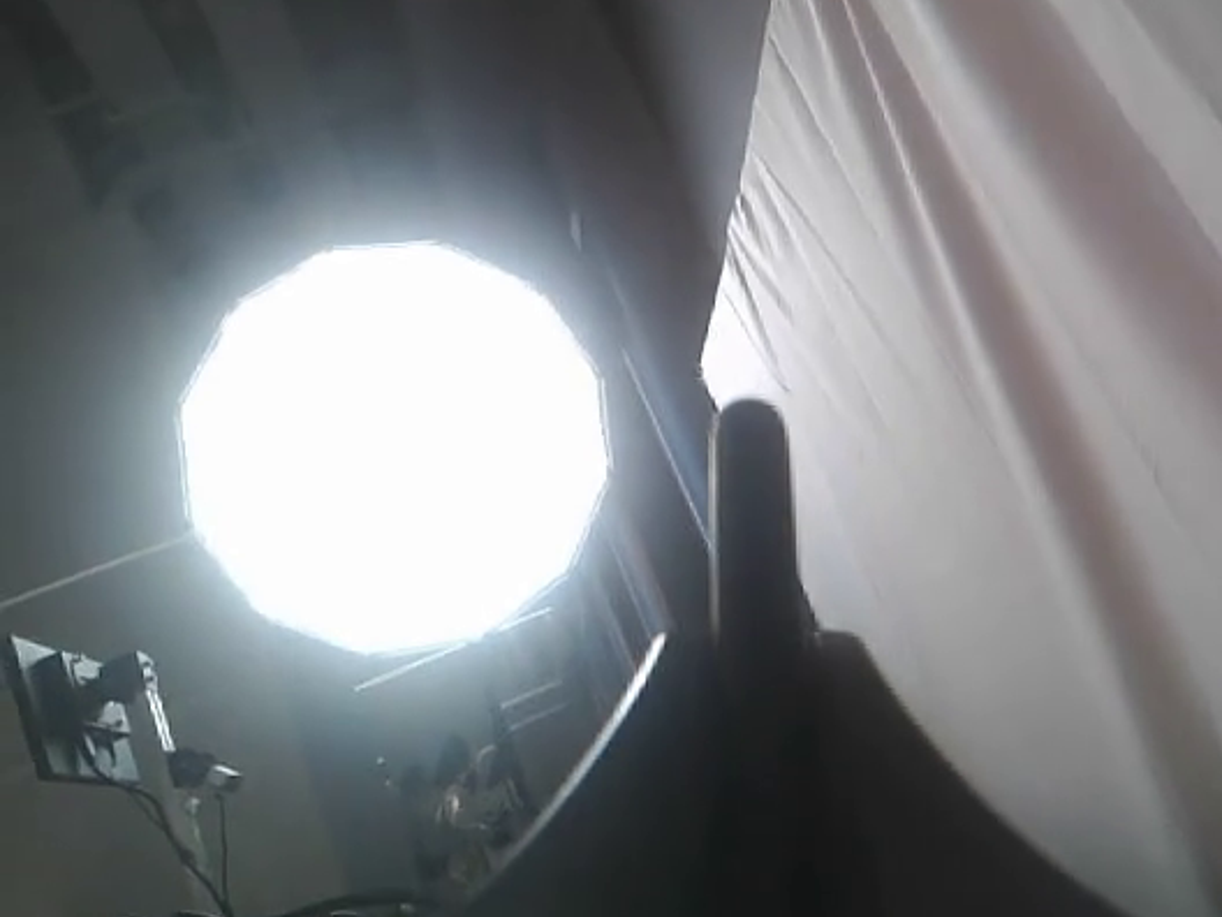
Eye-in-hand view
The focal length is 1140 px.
Out of the pale curtain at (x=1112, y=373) and the bright round lamp, which is closer in?
the pale curtain
Tell me the width of the bright round lamp in the real world. [feet] Spell it out.
three feet
